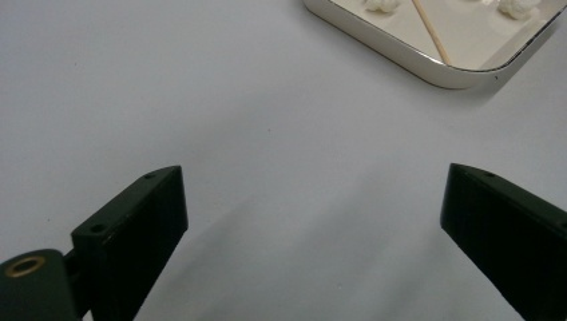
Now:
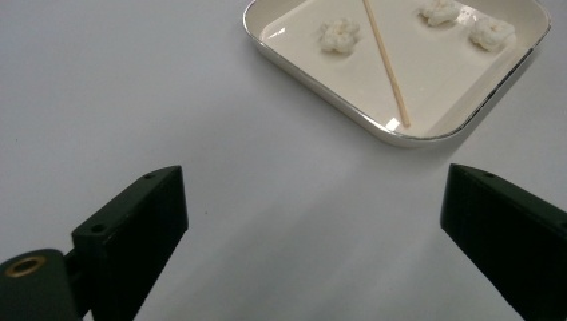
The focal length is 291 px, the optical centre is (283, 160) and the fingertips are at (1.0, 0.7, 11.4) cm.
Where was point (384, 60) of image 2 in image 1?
[424, 20]
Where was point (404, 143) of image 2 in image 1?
[450, 79]
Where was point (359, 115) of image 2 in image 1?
[411, 52]
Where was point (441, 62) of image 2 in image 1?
[475, 25]
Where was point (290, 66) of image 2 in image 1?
[344, 12]
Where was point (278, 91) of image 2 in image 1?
[328, 40]
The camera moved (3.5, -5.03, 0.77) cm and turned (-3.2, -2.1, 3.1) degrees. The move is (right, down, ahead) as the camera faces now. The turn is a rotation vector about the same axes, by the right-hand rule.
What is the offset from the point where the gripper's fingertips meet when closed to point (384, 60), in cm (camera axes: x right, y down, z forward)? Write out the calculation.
Match in image 1: (424, 20)
Lens distortion: small
Corrected for the turn = (424, 20) rotated by (3.2, 2.1, -3.1) degrees = (433, -12)
Disparity in y = -12 - 60 = -72 px
Pixels from centre = -12 - 160 = -172 px
Depth = (focal length * move down - pixels from centre * move ahead) / disparity = (291 * (-5.03) - (-172) * 0.77) / (-72) = (-1463.73 - (-132.44)) / (-72) = -1331.29 / (-72) = 18.5 cm
Right of the camera = (x - centre x) * depth / focal length = (384 - 283) * 18.5 / 291 = 6.4 cm
Down from the camera = (y - centre y) * depth / focal length = (60 - 160) * 18.5 / 291 = -6.4 cm
Offset = (right, down, depth) - fingertips = (6.4, -6.4, 18.5) - (1.0, 0.7, 11.4) = (5.4, -7.1, 7.1) cm
Would the fingertips close on that exact spot? no
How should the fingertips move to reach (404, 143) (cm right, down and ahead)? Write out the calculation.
Match in image 1: (450, 79)
Lens distortion: small
Corrected for the turn = (450, 79) rotated by (3.2, 2.1, -3.1) degrees = (462, 50)
Disparity in y = 50 - 143 = -93 px
Pixels from centre = 50 - 160 = -110 px
Depth = (focal length * move down - pixels from centre * move ahead) / disparity = (291 * (-5.03) - (-110) * 0.77) / (-93) = (-1463.73 - (-84.7)) / (-93) = -1379.03 / (-93) = 14.8 cm
Right of the camera = (x - centre x) * depth / focal length = (404 - 283) * 14.8 / 291 = 6.2 cm
Down from the camera = (y - centre y) * depth / focal length = (143 - 160) * 14.8 / 291 = -0.9 cm
Offset = (right, down, depth) - fingertips = (6.2, -0.9, 14.8) - (1.0, 0.7, 11.4) = (5.2, -1.6, 3.4) cm
Would the fingertips close on that exact spot? no
